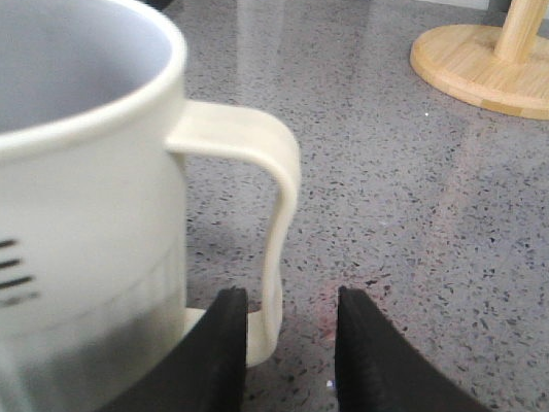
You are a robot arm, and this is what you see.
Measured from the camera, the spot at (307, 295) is 7.0 inches away.
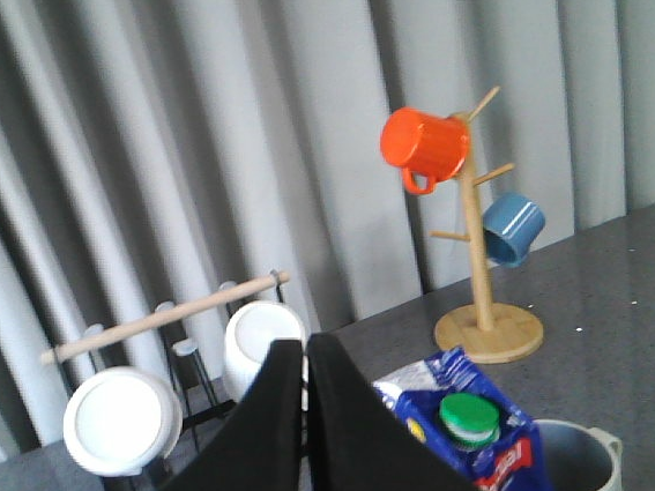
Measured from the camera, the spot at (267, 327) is 20.6 inches away.
